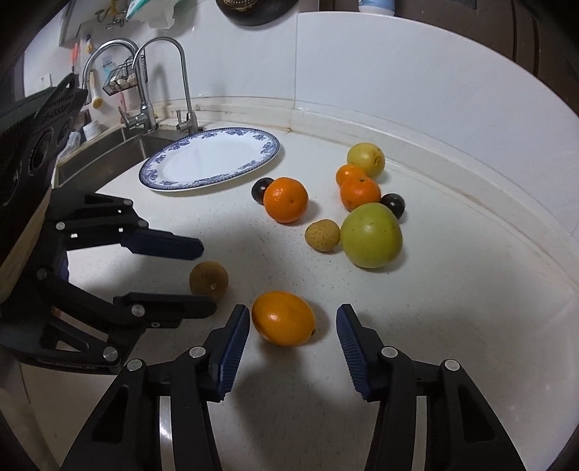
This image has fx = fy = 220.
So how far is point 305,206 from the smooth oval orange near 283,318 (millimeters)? Just about 109mm.
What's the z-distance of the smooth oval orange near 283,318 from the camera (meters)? It's 0.113m away.
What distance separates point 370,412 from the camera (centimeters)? Depth: 10.0cm.
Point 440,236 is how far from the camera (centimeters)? Close to 20.3cm.
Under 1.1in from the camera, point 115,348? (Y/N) N
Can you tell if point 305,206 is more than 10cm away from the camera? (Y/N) Y
